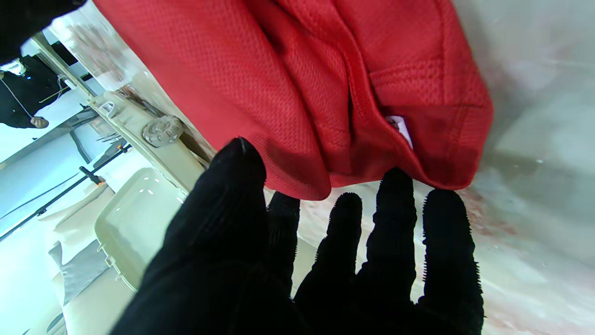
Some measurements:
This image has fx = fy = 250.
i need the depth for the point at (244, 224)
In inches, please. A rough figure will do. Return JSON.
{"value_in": 3}
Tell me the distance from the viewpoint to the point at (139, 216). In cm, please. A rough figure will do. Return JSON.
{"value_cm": 60}
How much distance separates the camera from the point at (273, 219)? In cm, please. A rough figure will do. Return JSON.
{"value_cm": 13}
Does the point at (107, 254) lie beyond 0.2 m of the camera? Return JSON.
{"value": true}
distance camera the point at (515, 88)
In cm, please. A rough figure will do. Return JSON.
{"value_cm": 8}
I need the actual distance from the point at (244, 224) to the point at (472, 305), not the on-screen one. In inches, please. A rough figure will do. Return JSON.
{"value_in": 3}
